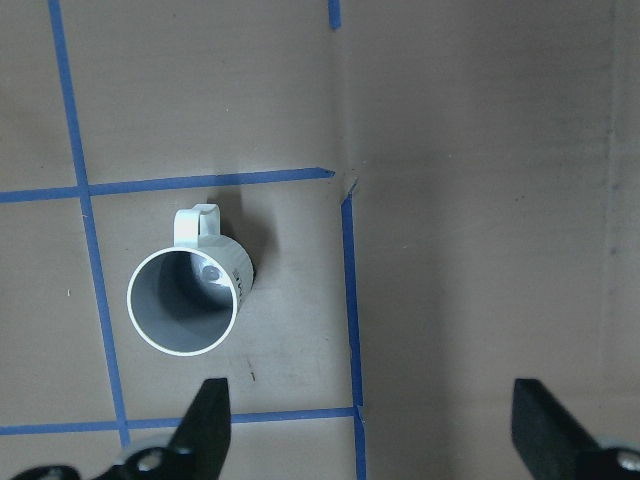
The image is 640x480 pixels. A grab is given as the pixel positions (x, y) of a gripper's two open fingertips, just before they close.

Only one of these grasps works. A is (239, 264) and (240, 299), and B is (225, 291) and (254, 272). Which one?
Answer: B

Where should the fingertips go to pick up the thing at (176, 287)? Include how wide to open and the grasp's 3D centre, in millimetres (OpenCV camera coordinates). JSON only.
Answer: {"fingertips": [[153, 249], [235, 328]], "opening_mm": 90, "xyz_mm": [-106, 40, 371]}

